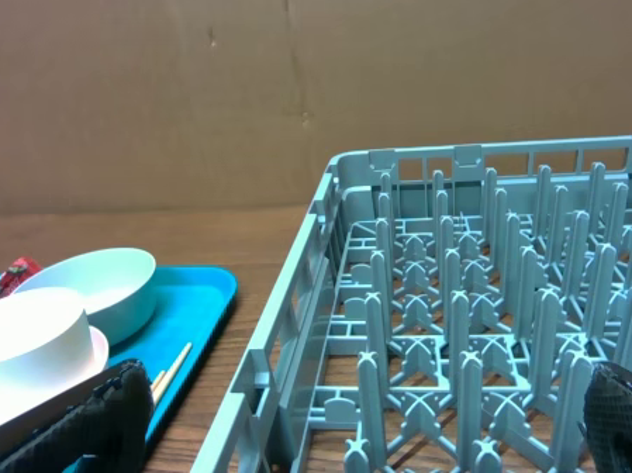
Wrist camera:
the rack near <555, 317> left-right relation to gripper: Right
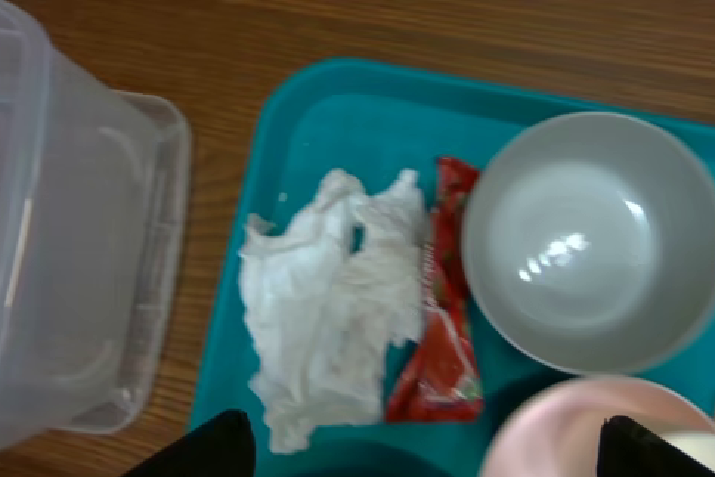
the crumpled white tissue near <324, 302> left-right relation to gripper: Left
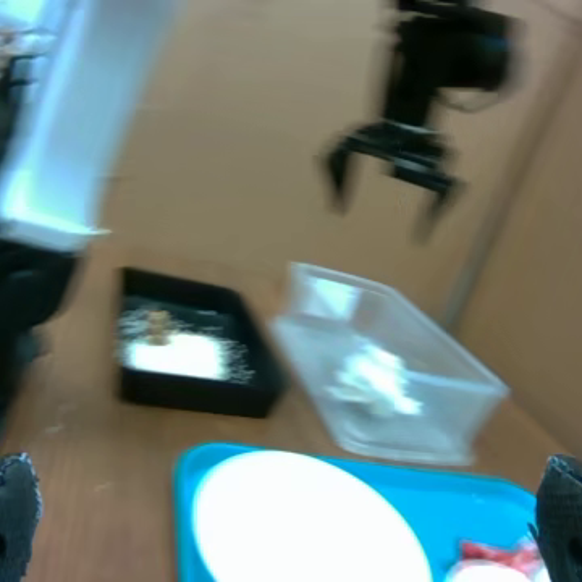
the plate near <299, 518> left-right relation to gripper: Right
